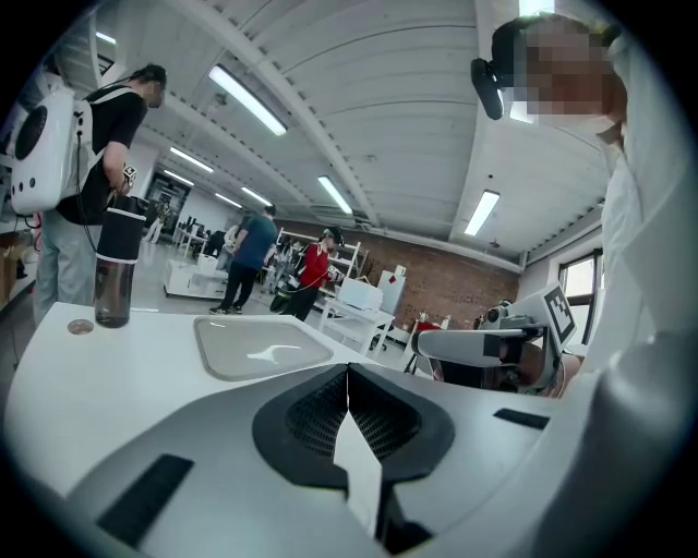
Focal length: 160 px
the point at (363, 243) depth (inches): 186.0
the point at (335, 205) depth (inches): 169.5
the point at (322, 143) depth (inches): 78.0
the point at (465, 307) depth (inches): 132.4
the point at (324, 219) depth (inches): 198.0
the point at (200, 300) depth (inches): 79.4
